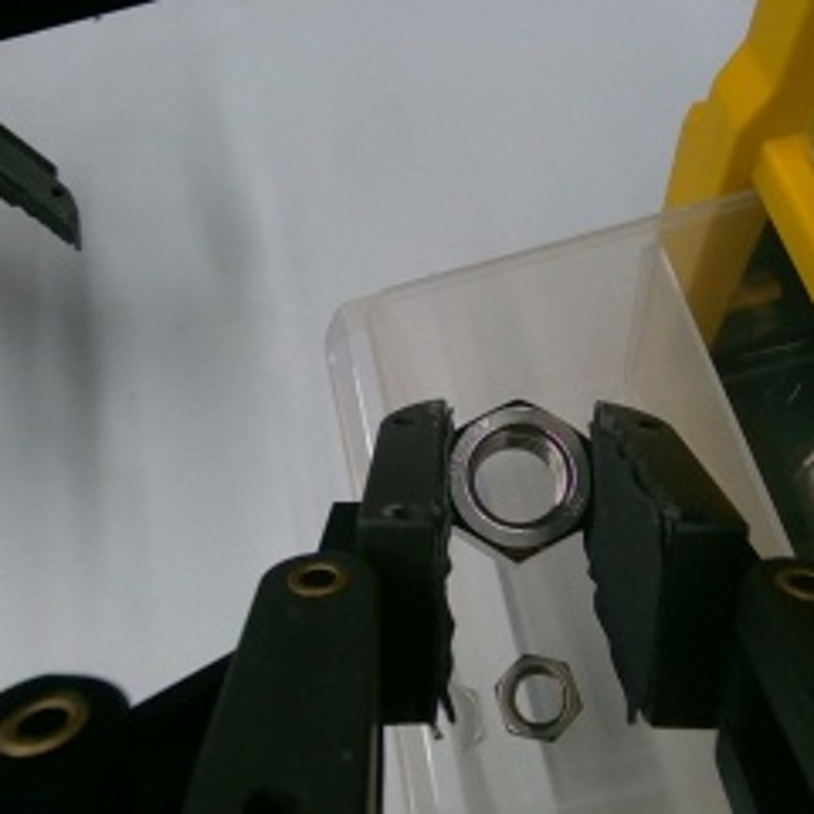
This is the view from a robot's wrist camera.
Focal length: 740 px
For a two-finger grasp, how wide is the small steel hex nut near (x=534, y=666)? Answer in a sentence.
I'd put it at 22 mm.
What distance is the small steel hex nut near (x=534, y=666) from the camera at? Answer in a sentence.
The small steel hex nut near (x=534, y=666) sits about 193 mm away.
